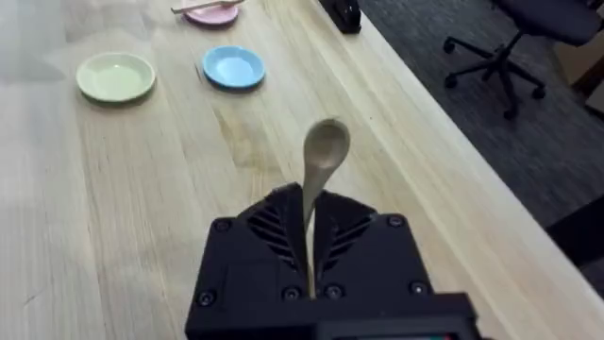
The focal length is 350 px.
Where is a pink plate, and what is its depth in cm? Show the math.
Position in the image: (219, 14)
Edges: (185, 15), (237, 15)
Size in the image = 237 - 185 = 52 px
True size ~ 7.1 cm
Depth = focal length * true size / size in the image = 350 * 7.1 / 52 = 47.8 cm
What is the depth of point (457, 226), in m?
0.39
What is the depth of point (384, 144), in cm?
43.5
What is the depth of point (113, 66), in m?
0.40
